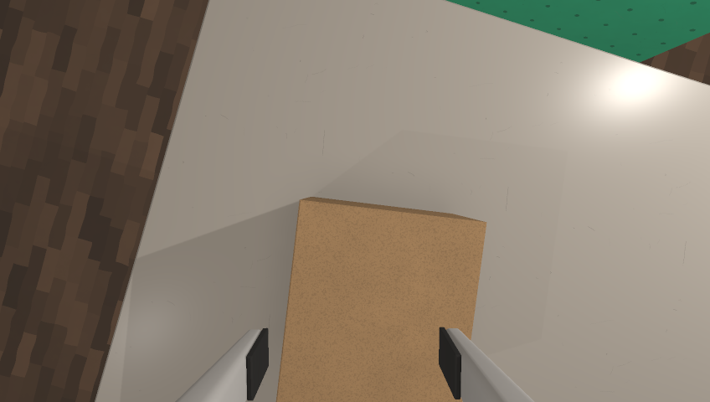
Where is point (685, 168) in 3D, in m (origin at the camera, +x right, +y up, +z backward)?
(0.266, 0.026, -0.292)

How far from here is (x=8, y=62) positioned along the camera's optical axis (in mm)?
950

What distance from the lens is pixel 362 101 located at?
285mm

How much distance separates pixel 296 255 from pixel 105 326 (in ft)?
3.43

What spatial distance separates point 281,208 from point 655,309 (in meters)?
0.31

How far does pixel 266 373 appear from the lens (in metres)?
0.29

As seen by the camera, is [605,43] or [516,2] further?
[605,43]

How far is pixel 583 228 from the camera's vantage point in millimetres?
292

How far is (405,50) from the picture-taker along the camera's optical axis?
0.931 feet

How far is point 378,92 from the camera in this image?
285 mm

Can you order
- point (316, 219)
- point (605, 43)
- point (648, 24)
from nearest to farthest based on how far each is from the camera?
point (316, 219) < point (648, 24) < point (605, 43)

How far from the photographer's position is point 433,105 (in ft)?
0.94

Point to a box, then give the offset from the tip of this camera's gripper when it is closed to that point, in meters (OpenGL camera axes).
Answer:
(376, 301), offset (0.013, -0.014, -0.101)

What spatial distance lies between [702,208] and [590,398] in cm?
17.9

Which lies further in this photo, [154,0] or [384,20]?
[154,0]

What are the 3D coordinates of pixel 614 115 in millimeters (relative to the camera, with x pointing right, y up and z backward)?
(207, 68, -289)

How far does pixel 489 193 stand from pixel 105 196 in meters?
1.03

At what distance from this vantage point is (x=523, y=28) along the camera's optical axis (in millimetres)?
285
